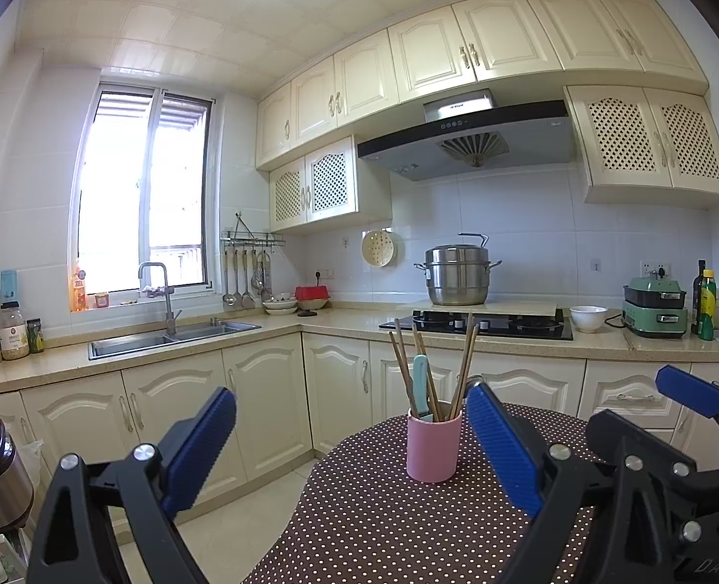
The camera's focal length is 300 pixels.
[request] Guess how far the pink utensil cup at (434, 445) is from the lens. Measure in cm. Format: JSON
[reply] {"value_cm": 37.2}
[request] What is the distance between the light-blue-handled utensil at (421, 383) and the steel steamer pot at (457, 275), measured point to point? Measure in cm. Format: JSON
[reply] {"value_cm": 80.0}
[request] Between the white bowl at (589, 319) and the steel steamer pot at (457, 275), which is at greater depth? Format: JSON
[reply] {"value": "steel steamer pot"}
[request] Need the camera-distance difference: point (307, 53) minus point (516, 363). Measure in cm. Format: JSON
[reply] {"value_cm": 50.7}
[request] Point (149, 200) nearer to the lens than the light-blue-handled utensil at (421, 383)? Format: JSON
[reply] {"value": false}
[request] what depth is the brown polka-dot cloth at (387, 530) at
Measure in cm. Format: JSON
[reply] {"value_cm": 28.2}
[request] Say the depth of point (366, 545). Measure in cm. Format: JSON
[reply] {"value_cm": 25.8}
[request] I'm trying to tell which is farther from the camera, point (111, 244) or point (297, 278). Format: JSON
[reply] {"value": "point (297, 278)"}
